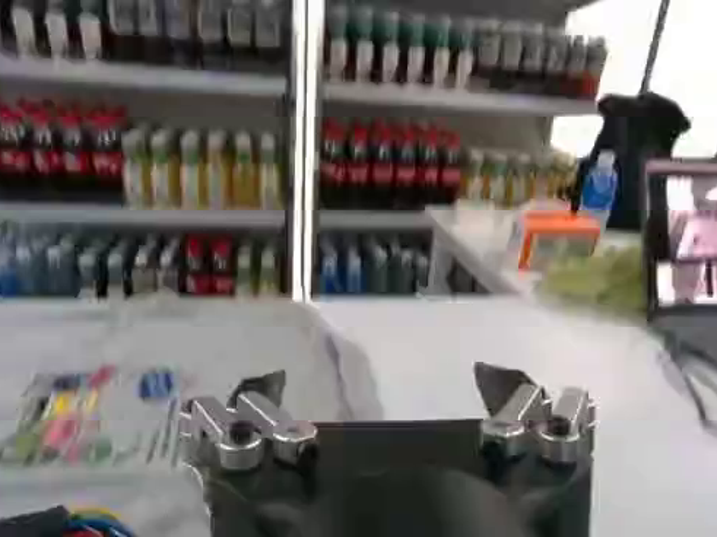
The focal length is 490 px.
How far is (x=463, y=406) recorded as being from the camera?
1.316 feet

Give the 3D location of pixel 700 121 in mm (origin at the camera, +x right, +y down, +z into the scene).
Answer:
(1591, -682, 2195)

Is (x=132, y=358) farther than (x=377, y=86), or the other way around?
(x=377, y=86)

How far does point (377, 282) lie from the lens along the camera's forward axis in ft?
3.610

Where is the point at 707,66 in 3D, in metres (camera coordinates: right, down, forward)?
(1.550, -0.897, 2.096)

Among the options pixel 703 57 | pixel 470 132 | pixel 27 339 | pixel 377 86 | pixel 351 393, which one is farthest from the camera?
pixel 703 57

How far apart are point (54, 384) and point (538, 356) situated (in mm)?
433

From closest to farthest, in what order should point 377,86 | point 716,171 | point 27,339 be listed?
1. point 27,339
2. point 716,171
3. point 377,86

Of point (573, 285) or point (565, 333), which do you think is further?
point (573, 285)

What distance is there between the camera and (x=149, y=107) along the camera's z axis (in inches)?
47.31

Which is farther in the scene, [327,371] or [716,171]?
[716,171]

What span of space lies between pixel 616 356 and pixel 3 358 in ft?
1.886

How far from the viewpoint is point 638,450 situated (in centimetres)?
36.4

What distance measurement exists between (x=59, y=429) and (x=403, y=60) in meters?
1.035

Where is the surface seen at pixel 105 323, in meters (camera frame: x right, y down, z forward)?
(-0.249, 0.054, 0.480)

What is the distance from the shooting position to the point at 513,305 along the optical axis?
0.569 m

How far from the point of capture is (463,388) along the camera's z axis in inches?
16.62

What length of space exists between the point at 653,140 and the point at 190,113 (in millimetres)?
1142

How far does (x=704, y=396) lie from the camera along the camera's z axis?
0.429 meters

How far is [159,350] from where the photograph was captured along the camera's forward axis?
44.5cm

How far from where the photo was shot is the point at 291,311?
1.722 feet

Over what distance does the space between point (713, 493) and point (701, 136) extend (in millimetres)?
2463

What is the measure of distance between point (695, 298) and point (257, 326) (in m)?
0.521
